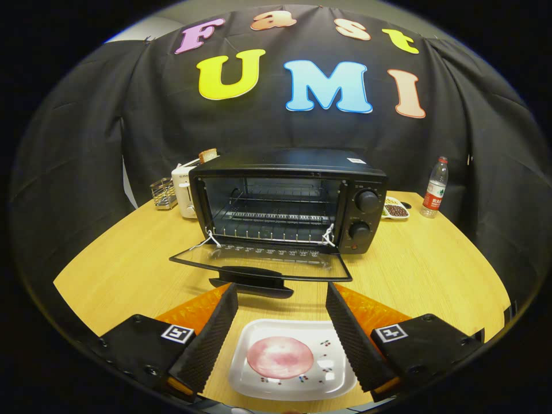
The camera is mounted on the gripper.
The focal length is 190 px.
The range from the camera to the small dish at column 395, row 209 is 48.7 cm.
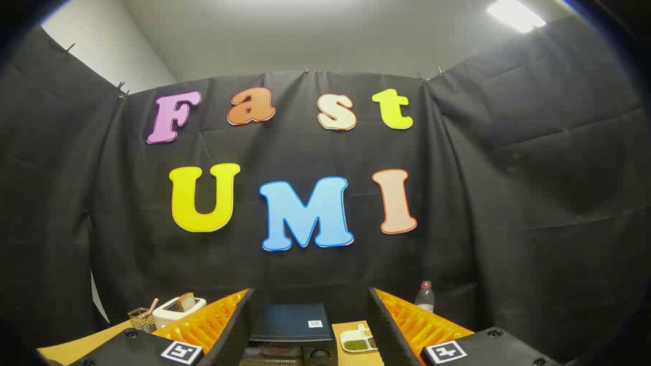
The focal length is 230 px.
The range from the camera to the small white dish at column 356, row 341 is 56.4 cm.
